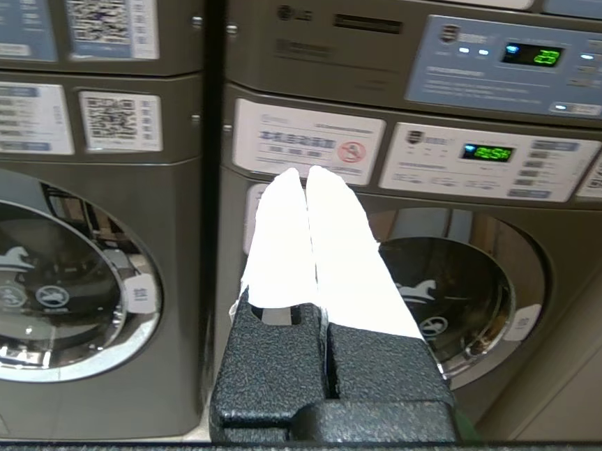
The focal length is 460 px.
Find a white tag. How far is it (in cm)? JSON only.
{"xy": [297, 138], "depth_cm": 60.1}
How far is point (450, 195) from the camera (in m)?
0.65
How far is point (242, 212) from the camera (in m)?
0.69
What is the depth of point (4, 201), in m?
0.68
